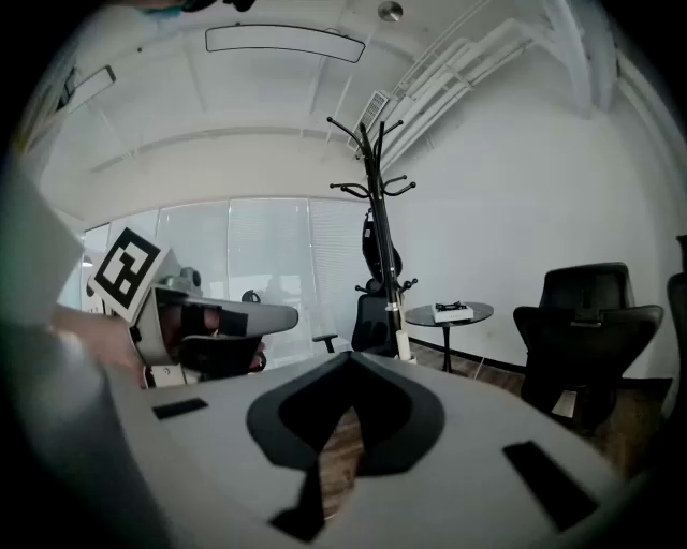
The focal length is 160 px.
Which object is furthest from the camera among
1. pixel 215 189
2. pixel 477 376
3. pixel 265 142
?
pixel 265 142

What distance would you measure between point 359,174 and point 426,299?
224.6 cm

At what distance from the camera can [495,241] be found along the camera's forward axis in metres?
1.183

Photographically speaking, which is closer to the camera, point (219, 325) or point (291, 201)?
point (219, 325)

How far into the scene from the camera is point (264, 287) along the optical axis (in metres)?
1.838

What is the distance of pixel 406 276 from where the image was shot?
2.305m

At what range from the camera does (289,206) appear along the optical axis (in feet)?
6.721

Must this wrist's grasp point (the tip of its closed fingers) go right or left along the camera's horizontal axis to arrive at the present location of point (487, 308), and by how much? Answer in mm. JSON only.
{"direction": "right", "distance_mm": 1138}

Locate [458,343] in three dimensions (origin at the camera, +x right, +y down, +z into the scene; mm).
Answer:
(1305, 841, 1592)

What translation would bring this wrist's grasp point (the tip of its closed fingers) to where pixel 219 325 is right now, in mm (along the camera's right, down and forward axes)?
(-99, -9, 3)

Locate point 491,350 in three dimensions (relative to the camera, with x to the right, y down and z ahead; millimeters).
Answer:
(1456, 793, 1227)

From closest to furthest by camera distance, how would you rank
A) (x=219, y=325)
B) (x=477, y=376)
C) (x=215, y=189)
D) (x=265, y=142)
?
(x=219, y=325), (x=477, y=376), (x=215, y=189), (x=265, y=142)

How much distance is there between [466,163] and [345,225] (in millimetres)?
1726

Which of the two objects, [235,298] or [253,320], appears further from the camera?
[235,298]

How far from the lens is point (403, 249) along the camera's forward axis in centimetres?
233.2

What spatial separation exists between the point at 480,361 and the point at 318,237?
2477 millimetres

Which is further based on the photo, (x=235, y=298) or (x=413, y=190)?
(x=413, y=190)

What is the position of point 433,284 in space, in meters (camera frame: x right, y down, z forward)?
(1.082, 0.158, 1.910)

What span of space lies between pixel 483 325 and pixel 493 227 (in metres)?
0.972

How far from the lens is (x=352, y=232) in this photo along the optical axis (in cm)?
235.0

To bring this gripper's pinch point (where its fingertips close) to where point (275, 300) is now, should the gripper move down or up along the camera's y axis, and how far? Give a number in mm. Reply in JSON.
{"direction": "down", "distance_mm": 297}

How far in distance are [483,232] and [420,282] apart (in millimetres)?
1027

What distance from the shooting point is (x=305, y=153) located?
2.178 m

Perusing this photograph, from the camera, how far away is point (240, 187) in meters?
1.825

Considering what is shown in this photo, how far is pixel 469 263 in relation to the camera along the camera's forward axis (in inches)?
57.42

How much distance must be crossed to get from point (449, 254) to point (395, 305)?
5.226 ft

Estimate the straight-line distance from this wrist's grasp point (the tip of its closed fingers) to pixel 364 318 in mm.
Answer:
1492
